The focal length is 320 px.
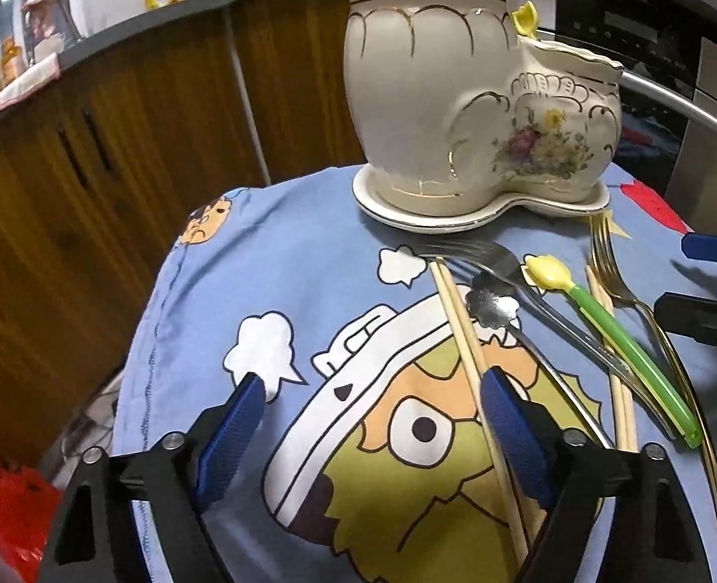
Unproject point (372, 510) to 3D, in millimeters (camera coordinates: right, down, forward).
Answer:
(4, 77, 93)

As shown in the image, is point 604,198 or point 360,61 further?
point 604,198

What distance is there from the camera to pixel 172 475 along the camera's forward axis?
5.7 centimetres

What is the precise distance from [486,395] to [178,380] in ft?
0.450

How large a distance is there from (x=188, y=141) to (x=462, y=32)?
703 mm

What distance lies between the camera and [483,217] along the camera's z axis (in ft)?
0.523

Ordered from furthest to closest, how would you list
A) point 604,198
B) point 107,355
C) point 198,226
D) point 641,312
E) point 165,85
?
point 107,355 → point 165,85 → point 198,226 → point 604,198 → point 641,312

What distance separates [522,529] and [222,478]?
3.97 inches

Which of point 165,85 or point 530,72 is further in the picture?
point 165,85

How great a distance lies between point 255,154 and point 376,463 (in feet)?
2.746

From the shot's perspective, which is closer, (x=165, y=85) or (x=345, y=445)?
(x=345, y=445)

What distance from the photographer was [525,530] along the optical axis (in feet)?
0.256

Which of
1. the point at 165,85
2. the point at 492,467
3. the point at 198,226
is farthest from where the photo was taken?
the point at 165,85

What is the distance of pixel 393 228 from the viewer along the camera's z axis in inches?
7.57

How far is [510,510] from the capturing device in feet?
0.277

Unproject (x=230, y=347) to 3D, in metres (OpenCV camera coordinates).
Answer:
(-0.062, 0.027, 0.144)

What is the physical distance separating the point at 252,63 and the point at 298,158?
10.41 inches

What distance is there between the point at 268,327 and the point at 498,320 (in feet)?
0.365

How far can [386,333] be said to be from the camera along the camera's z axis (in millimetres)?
145

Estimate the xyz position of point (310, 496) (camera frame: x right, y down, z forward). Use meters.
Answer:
(-0.019, 0.075, 0.099)

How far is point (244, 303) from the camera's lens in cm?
16.0

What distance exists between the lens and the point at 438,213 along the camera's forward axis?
16.4 centimetres

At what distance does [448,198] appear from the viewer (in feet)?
0.515
